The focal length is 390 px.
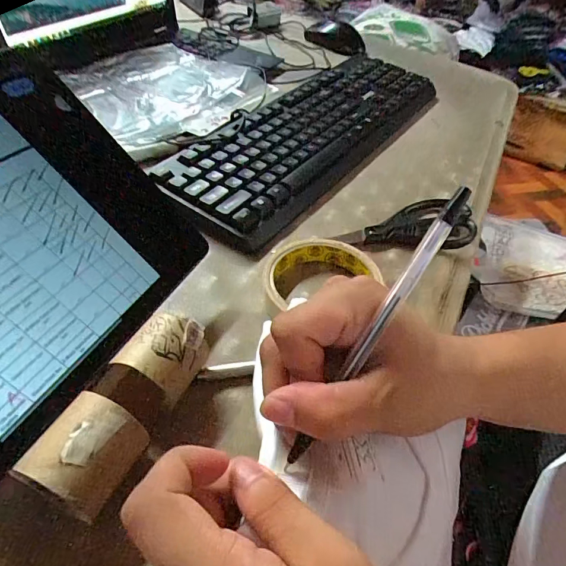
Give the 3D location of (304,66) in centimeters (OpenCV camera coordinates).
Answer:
(3.3, -34.2, 62.0)

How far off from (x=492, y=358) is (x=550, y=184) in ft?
7.622

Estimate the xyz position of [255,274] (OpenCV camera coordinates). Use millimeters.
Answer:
(-23, -7, 321)

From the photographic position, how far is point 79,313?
0.211 meters

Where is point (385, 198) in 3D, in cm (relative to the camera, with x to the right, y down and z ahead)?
(10.8, -8.9, 41.3)

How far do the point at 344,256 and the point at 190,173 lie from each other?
0.168 m

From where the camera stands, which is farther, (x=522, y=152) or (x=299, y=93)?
(x=522, y=152)

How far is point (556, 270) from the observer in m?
1.608

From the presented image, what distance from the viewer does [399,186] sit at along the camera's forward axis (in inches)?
16.84

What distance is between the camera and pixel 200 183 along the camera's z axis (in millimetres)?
356

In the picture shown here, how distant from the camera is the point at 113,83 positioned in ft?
1.547

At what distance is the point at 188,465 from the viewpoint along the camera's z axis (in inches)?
5.71

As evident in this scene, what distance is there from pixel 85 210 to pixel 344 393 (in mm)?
180

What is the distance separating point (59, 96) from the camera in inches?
9.29

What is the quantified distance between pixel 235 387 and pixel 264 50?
23.40 inches

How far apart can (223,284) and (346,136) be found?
251 mm

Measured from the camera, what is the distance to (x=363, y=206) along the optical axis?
0.397 meters

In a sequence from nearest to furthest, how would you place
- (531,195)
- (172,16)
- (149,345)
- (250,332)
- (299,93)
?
(149,345), (250,332), (299,93), (172,16), (531,195)

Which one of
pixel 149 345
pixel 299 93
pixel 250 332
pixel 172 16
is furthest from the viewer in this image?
pixel 172 16

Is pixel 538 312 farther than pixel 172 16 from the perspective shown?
Yes

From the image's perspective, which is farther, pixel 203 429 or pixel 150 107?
pixel 150 107

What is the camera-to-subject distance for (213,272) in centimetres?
32.0

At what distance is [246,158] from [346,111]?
17.0 centimetres
